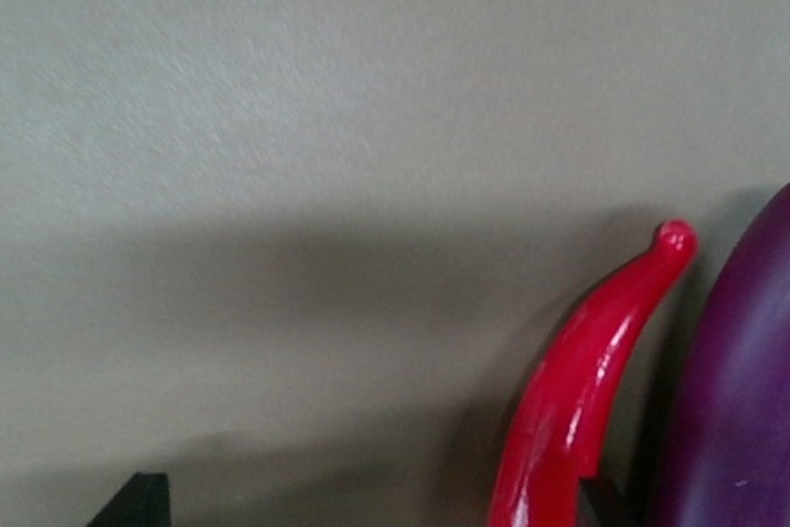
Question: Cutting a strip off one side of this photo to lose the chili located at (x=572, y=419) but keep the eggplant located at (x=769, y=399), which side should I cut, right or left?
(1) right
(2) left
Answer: (2) left

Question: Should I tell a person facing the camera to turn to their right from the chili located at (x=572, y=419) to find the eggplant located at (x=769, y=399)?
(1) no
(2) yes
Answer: (1) no

